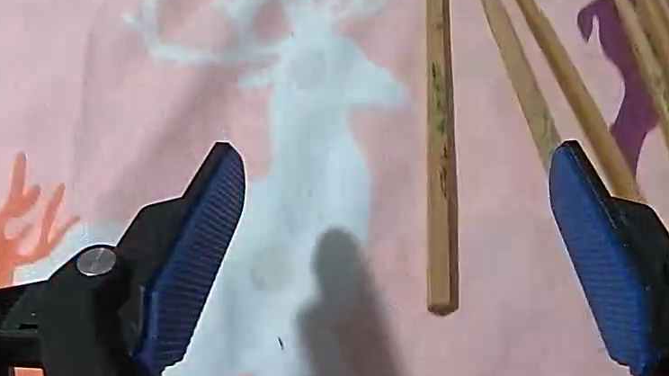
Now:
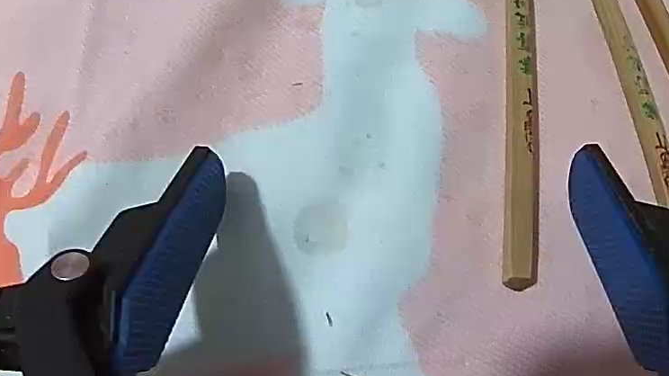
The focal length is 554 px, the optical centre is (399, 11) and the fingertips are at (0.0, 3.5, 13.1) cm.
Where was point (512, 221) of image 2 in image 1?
[434, 256]
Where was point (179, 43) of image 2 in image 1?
[152, 124]
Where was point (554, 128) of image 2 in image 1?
[469, 177]
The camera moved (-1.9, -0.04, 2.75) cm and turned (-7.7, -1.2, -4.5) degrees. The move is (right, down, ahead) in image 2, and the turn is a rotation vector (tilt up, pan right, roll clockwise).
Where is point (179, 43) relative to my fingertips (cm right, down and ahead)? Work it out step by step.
Match in image 1: (152, 124)
Lens distortion: too large to triangulate
Depth ≈ 14.1 cm
Right of the camera ≈ -5.9 cm
Down from the camera ≈ 0.9 cm
Offset = (right, down, depth) − fingertips = (-5.9, 0.9, 14.1) − (0.0, 3.5, 13.1) = (-5.9, -2.6, 1.0) cm
Would closing now pinch that exact spot? no
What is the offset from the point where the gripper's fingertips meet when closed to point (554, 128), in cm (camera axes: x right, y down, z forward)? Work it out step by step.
Match in image 1: (469, 177)
Lens distortion: small
Without the rotation = (469, 177) rotated by (7.7, 1.2, 4.5) degrees = (468, 104)
Disparity in x = 468 − 554 = -86 px
Pixels from centre = 468 − 399 = 69 px
Depth = (focal length × move right − pixels from centre × move ahead) ÷ disparity = (554 × (-1.9) − 69 × 2.75) ÷ (-86) = (-1052.6 − 189.75) ÷ (-86) = -1242.35 ÷ (-86) = 14.4 cm
Right of the camera ≈ 4.2 cm
Down from the camera ≈ 3.2 cm
Offset = (right, down, depth) − fingertips = (4.2, 3.2, 14.4) − (0.0, 3.5, 13.1) = (4.2, -0.3, 1.3) cm
Would closing now pinch that exact spot? maybe
